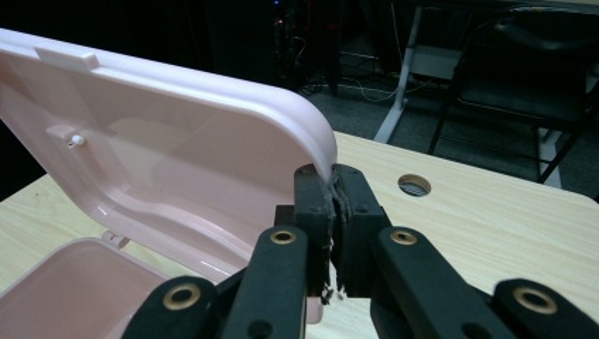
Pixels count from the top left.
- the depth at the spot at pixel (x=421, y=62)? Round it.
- 155 cm
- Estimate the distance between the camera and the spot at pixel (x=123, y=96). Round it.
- 17 cm
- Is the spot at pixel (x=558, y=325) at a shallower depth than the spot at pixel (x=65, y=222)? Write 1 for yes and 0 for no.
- 1
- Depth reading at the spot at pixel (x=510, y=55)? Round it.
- 107 cm
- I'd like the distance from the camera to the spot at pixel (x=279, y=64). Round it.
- 175 cm
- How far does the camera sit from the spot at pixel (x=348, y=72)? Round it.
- 216 cm
